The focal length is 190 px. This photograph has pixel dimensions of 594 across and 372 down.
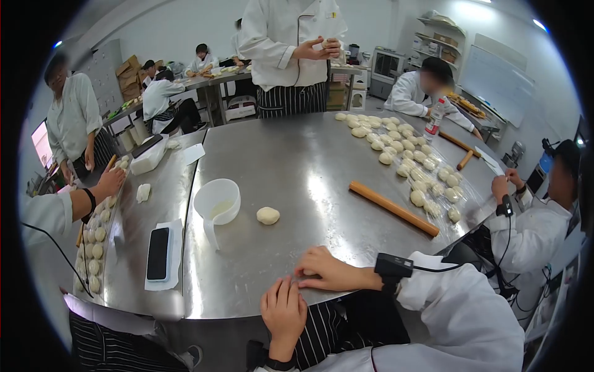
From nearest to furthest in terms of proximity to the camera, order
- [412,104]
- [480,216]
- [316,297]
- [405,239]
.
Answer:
1. [316,297]
2. [405,239]
3. [480,216]
4. [412,104]

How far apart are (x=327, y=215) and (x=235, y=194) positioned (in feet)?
0.754

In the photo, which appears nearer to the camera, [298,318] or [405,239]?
[298,318]

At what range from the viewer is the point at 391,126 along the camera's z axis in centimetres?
79.6

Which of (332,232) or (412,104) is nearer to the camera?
(332,232)

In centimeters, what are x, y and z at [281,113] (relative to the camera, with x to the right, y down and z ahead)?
(-10.9, -35.7, 84.3)

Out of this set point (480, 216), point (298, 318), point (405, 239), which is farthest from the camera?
point (480, 216)

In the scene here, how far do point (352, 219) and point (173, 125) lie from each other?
71.76 inches

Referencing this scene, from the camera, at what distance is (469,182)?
555 mm

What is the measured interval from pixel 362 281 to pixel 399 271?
7.3 centimetres

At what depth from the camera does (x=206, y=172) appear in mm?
578

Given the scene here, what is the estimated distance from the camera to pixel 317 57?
1.901 feet

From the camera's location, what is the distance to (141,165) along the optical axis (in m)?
0.529

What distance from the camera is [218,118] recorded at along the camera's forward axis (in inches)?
88.34

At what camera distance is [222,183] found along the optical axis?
424 millimetres

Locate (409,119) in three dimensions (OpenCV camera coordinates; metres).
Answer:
(0.641, -0.421, 0.971)

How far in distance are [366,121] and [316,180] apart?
0.452 meters

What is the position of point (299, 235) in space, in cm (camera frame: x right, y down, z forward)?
(-1.3, 10.9, 43.9)

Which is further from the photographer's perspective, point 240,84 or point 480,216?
point 240,84

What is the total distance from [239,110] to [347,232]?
200.7 centimetres

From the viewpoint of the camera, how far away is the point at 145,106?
110.1cm

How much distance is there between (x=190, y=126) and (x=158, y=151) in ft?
4.951

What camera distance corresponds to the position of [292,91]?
0.773m
